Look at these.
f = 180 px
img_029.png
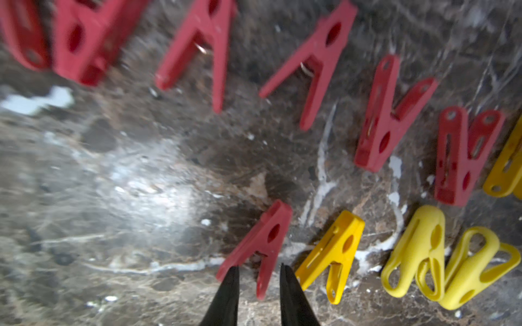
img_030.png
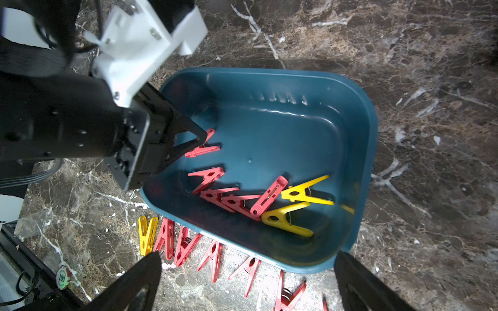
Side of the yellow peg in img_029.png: right.
